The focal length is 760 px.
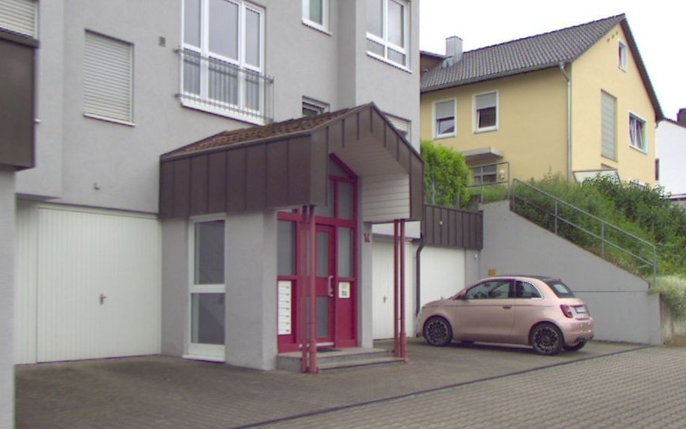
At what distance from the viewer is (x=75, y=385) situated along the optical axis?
8.76 metres

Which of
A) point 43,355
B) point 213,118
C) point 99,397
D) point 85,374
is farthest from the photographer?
point 213,118

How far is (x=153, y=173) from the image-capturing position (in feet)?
41.4

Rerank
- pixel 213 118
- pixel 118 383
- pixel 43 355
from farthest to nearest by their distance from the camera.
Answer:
pixel 213 118, pixel 43 355, pixel 118 383

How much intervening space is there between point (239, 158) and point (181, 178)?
4.47ft

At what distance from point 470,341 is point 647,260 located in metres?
5.70

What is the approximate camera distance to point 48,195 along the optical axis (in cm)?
1046

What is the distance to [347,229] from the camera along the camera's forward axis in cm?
1361

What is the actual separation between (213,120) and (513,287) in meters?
6.76

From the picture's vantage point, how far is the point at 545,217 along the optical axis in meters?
20.8

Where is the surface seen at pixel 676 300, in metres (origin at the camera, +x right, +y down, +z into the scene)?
(7.81, 1.98, 18.76)

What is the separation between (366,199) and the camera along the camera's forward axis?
1349cm

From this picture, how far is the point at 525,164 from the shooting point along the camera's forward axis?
28843 mm

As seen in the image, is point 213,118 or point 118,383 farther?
point 213,118

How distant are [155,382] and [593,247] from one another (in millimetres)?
13642

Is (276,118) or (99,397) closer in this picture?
(99,397)

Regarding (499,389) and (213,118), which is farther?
(213,118)

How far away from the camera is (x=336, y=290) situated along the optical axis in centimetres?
1290

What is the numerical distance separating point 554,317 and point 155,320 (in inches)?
300

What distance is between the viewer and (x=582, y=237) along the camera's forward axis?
798 inches

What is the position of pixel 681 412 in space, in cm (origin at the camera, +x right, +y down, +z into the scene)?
(365, 208, 853)

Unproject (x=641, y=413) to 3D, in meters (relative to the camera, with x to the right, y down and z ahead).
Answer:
(3.18, 2.07, 8.41)

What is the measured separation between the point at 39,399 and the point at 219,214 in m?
4.86
